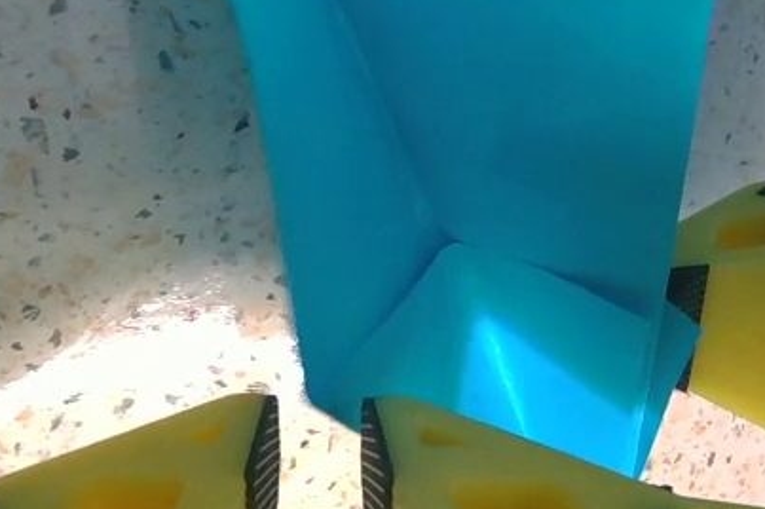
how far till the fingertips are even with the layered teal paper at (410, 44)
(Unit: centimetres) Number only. 4.3
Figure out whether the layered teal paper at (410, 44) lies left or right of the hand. right
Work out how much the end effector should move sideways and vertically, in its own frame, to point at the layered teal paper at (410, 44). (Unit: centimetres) right 1.3, up 3.6
